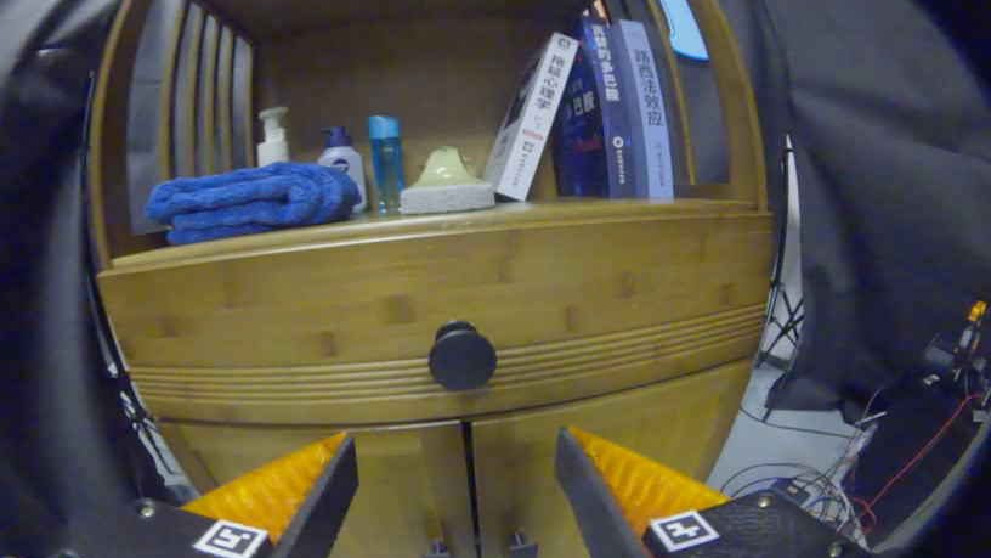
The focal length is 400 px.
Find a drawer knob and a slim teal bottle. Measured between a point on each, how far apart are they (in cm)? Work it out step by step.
Drawer knob: at (460, 353), depth ≈ 21.3 cm
Slim teal bottle: at (384, 124), depth ≈ 46.3 cm
Difference in the image plane ≈ 29.5 cm
Depth difference = 46.3 − 21.3 = 25.0 cm
Total distance = √(difference in the image plane² + depth difference²) = √(29.5² + 25.0²) = 38.7 cm
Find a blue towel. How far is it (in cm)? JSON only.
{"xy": [287, 195], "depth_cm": 28.4}
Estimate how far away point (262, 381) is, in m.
0.246
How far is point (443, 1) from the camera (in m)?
0.451
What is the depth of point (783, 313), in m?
0.989
